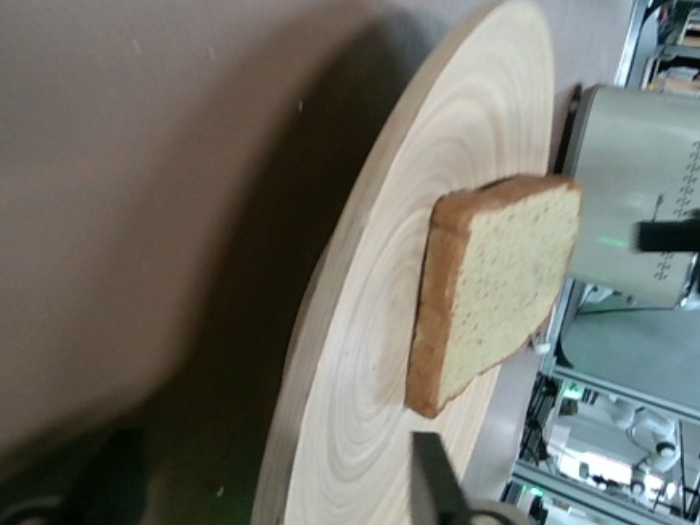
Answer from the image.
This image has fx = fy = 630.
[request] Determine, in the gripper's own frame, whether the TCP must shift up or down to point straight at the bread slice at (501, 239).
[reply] up
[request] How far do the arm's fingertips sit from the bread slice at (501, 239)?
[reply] 172 millimeters
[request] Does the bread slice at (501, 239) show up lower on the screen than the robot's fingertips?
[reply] no
